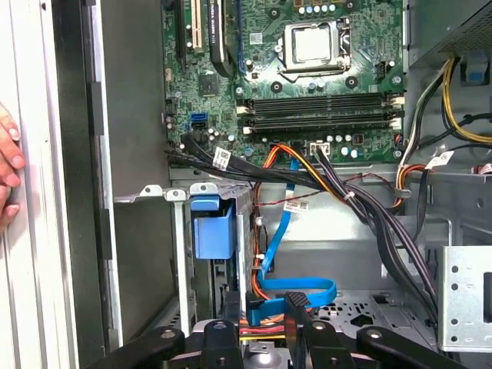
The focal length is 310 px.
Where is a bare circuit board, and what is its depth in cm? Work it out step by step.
Pixel: (303, 73)
Opposite edges: (165, 82), (403, 82)
Apparent size = 403 - 165 = 238 px
True size: about 24.6 cm
Distance = focal length * true size / apparent size = 310 * 24.6 / 238 = 32.0 cm
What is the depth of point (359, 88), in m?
0.305
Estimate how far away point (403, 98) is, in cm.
28.4
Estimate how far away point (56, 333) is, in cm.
39.0
